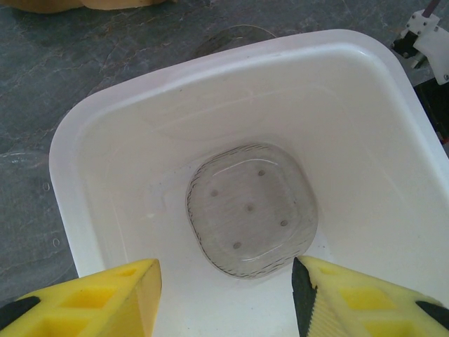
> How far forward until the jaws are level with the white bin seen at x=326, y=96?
around 17.0 cm
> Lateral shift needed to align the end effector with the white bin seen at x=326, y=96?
8.6 cm to the right
